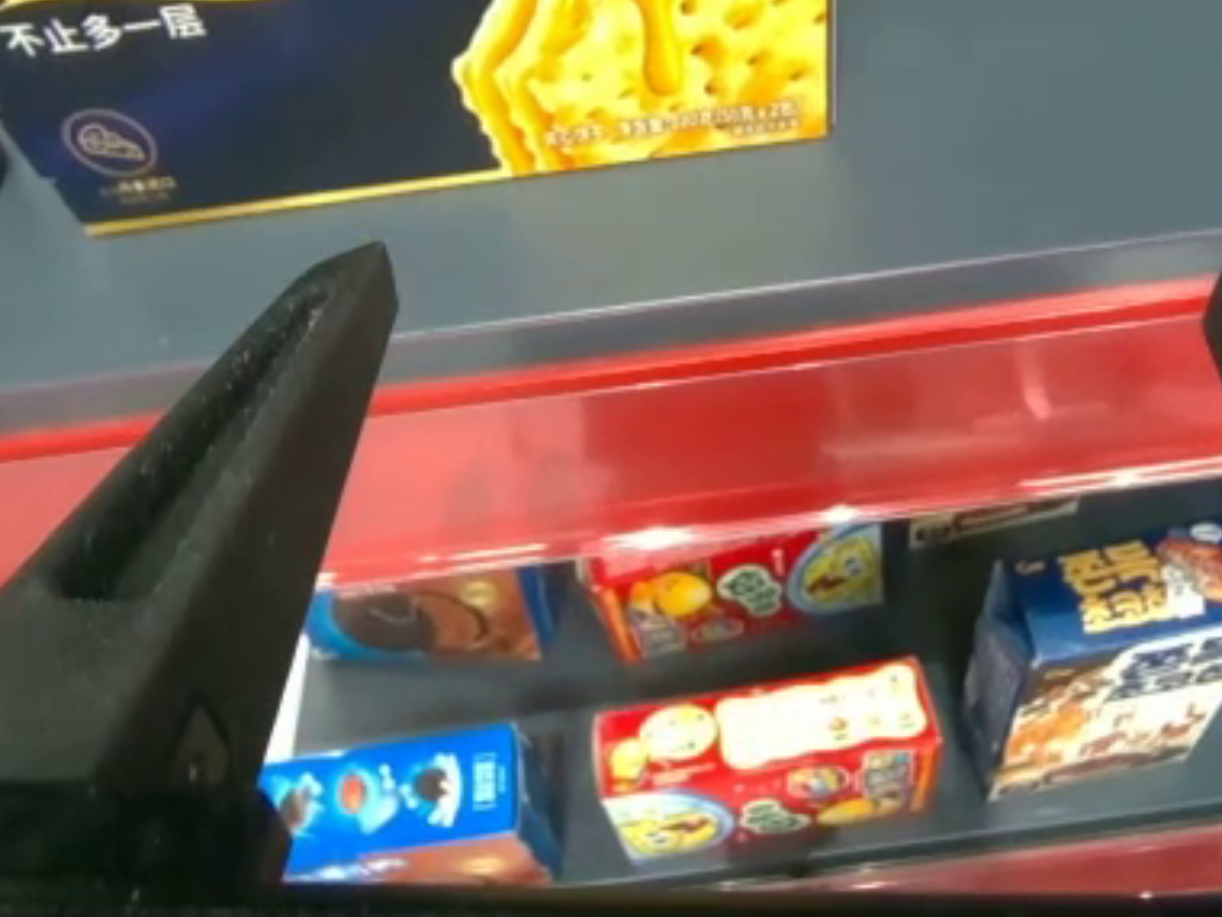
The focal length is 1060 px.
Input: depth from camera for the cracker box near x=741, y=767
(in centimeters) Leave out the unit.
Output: 44.4
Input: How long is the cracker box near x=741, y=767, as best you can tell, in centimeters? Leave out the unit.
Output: 14.3
